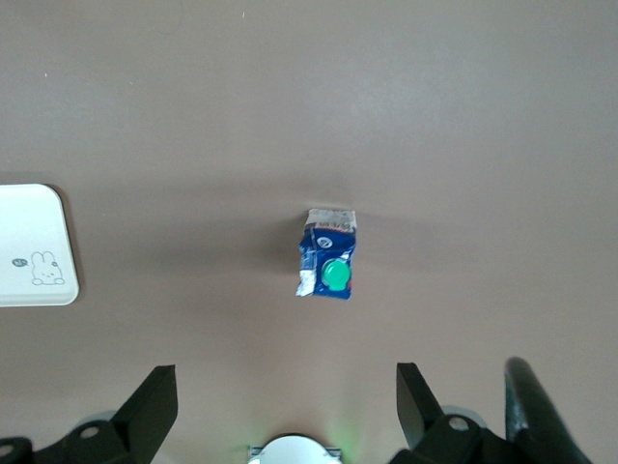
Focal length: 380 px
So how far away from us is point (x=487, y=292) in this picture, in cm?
64.8
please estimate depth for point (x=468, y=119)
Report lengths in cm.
57.6
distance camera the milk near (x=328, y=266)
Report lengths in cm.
43.5
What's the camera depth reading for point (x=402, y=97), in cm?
57.1
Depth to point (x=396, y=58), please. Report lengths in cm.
55.8
